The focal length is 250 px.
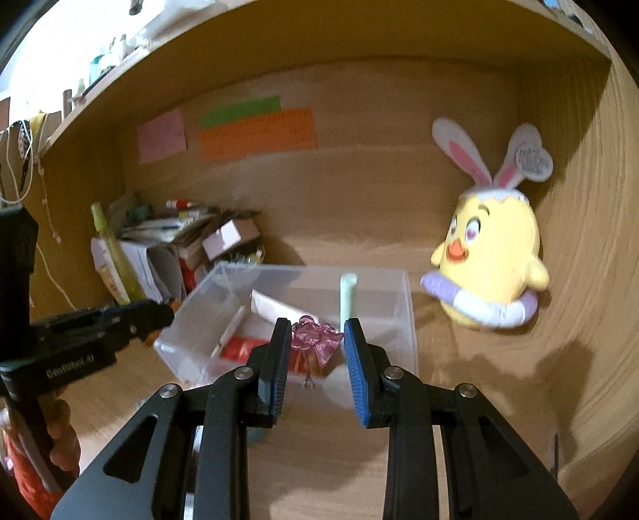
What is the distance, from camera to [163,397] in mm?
60

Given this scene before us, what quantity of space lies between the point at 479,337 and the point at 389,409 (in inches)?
11.03

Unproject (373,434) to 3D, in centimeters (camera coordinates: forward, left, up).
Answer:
(18.9, -5.5, -15.8)

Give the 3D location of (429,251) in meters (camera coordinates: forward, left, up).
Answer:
(0.377, -0.189, 0.023)

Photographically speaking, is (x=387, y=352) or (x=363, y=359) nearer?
(x=363, y=359)

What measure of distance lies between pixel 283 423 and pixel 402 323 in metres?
0.164

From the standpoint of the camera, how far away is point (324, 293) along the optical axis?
325mm

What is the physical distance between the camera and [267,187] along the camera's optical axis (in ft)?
1.263

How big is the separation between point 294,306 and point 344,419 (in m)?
0.178

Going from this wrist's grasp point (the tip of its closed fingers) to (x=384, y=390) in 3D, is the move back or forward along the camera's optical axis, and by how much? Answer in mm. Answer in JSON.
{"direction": "back", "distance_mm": 56}

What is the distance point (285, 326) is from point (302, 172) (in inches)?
11.96

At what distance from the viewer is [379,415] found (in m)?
0.063

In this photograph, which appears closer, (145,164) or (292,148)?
(292,148)

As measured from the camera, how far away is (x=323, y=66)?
10.45 inches

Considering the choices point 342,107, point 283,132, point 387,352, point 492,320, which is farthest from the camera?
point 283,132

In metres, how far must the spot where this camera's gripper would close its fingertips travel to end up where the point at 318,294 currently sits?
0.199

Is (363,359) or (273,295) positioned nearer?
(363,359)

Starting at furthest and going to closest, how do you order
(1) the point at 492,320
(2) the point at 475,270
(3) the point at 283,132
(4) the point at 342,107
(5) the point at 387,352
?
(3) the point at 283,132 → (4) the point at 342,107 → (5) the point at 387,352 → (2) the point at 475,270 → (1) the point at 492,320

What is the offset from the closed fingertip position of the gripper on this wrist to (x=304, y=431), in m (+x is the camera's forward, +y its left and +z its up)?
(0.070, 0.011, -0.123)

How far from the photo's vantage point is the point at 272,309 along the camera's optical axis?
0.328 metres

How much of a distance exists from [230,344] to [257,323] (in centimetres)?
5.2

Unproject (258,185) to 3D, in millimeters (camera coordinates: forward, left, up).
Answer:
(386, 93, 132)

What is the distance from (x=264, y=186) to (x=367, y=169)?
0.167m

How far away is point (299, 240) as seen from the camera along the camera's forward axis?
42.1 centimetres

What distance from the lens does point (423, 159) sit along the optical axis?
12.06 inches

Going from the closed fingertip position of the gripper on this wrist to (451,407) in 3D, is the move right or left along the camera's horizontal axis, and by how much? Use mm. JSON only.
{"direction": "right", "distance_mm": 43}

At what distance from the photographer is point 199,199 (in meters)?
0.420
